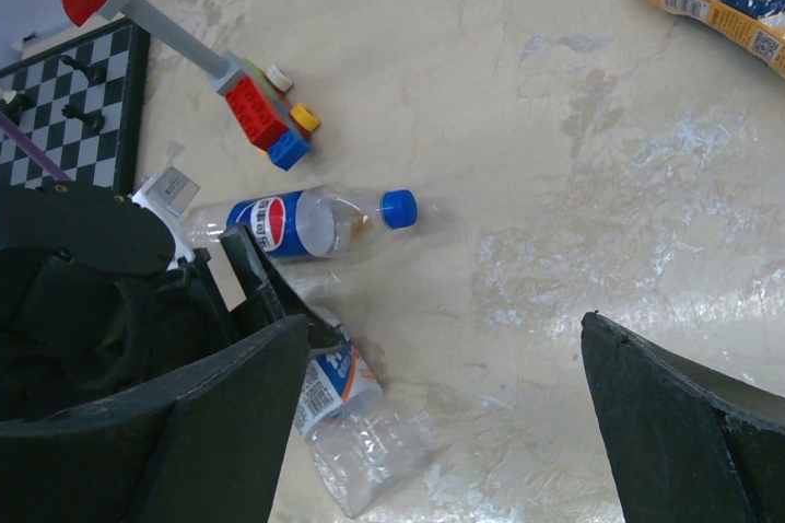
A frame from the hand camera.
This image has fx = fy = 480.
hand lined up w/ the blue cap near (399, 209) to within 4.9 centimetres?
nope

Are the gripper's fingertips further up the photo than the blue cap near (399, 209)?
nope

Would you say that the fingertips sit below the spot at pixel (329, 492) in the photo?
nope

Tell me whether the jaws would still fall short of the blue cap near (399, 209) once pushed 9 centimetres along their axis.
yep

